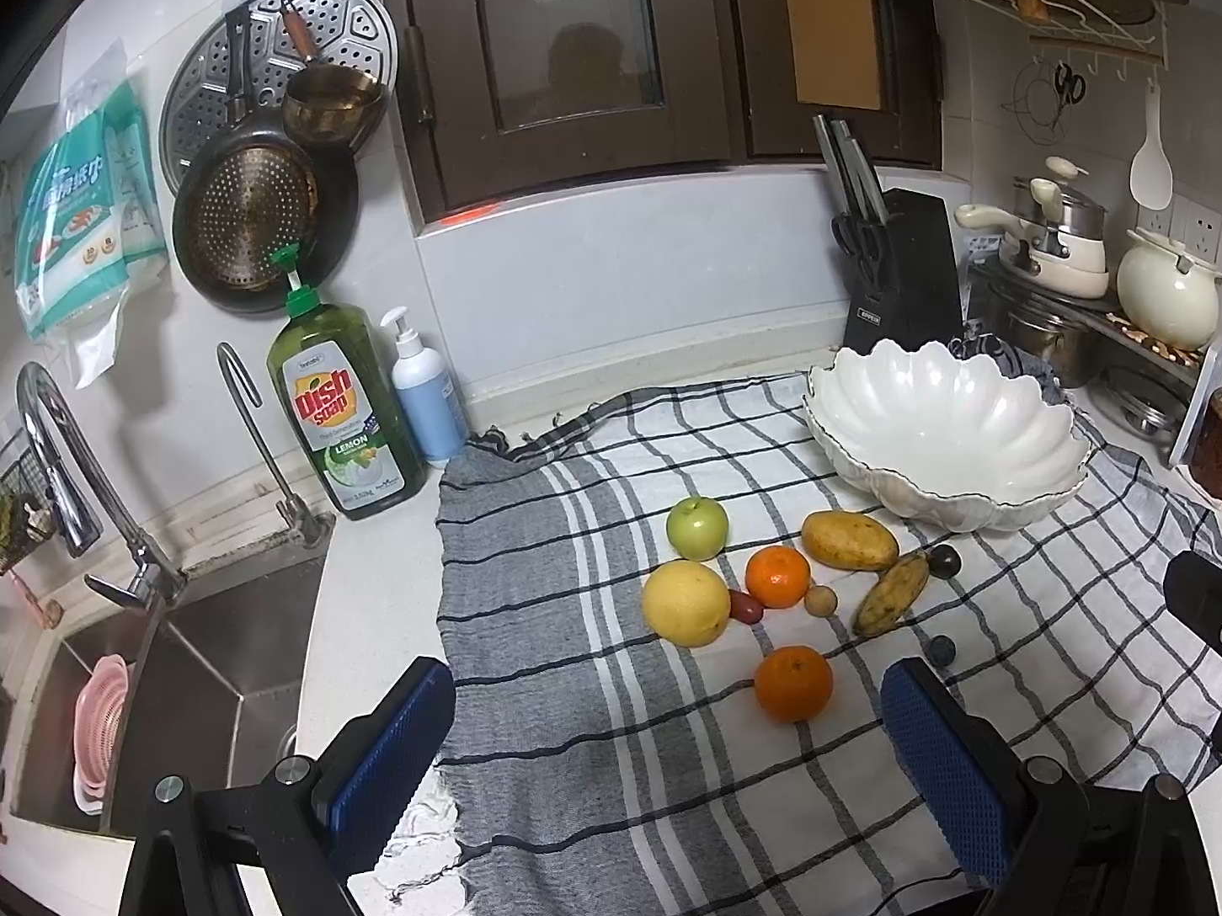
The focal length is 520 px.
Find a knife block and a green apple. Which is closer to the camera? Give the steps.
Knife block: at (906, 271), depth ≈ 51.6 cm
Green apple: at (696, 528), depth ≈ 38.4 cm
Comparison: 38.4 < 51.6
Closer: green apple
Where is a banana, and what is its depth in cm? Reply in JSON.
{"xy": [892, 593], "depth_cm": 33.0}
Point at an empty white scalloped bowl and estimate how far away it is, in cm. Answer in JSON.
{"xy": [944, 439], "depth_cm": 48.9}
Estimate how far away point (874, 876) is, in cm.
21.4
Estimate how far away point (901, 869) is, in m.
0.21
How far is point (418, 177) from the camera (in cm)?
45.3
